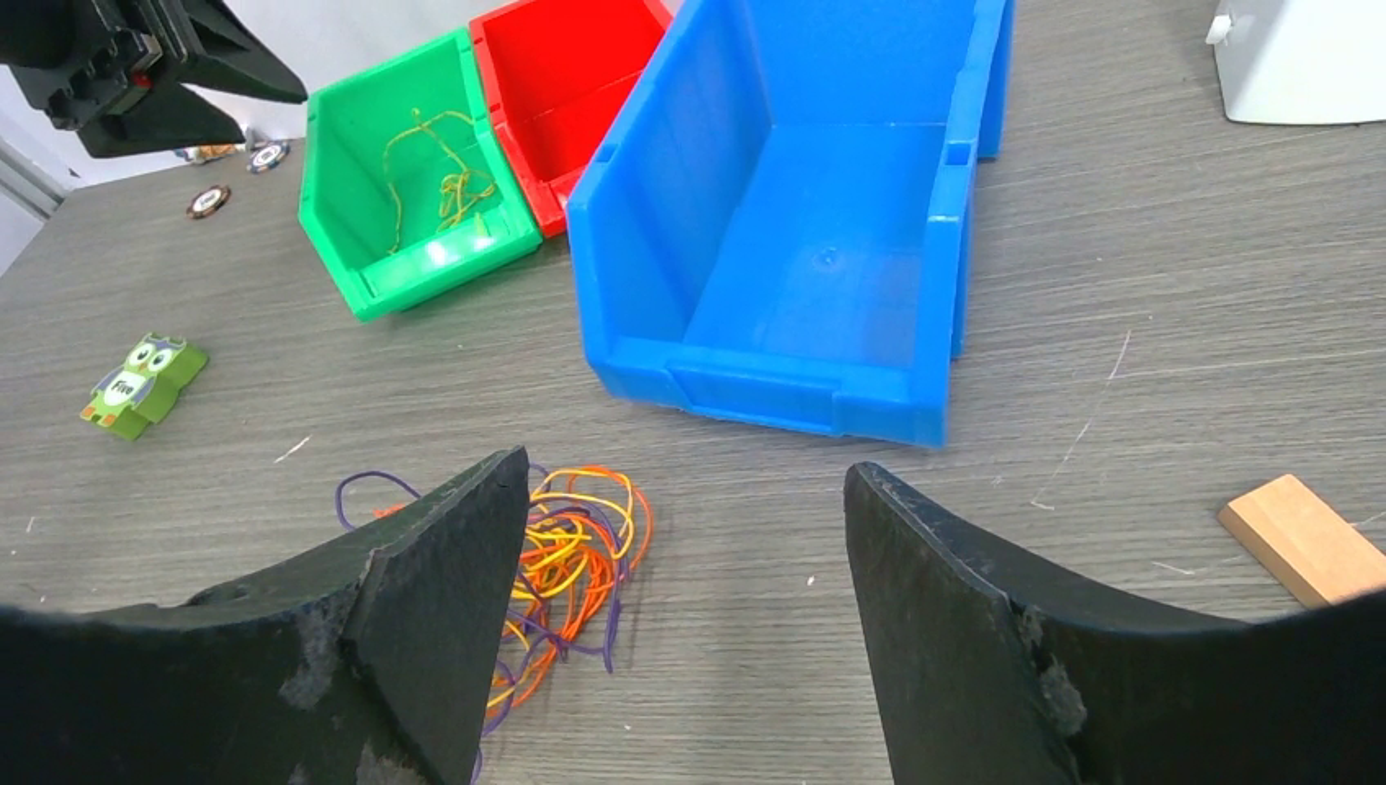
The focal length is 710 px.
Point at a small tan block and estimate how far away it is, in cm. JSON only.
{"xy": [1287, 527], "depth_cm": 23.8}
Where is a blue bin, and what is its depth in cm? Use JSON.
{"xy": [772, 203], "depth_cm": 41.0}
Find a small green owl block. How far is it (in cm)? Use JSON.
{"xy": [136, 391], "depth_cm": 45.0}
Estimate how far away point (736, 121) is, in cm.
39.6
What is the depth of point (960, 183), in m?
0.23
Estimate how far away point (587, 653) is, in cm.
29.3
